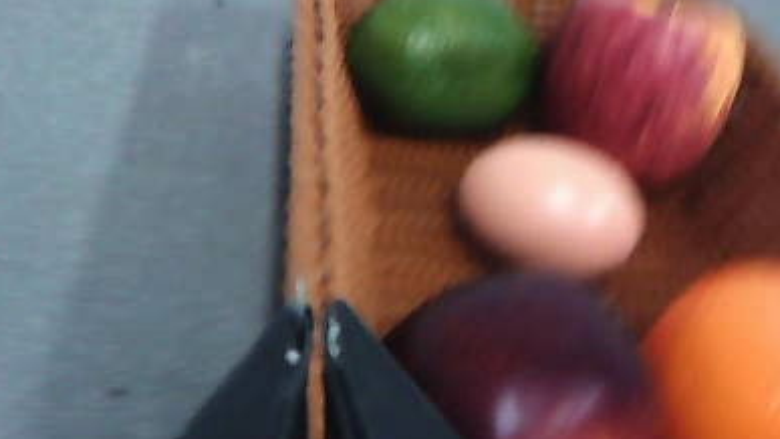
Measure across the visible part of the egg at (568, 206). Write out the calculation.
Real span: about 6.2 cm
Edge pixels: (457, 188), (646, 220)
Span in pixels = sqrt((646 - 457)^2 + (220 - 188)^2) = 192 px
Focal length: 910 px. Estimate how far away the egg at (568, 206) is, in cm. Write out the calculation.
Distance from the camera = focal length * real span / span in pixels = 910 * 6.2 / 192 = 29.4 cm
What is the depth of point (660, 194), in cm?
37.0
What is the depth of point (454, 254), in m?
0.32
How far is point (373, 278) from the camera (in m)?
0.29
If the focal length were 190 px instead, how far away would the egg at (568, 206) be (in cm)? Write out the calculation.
Distance from the camera = focal length * real span / span in pixels = 190 * 6.2 / 192 = 6.1 cm
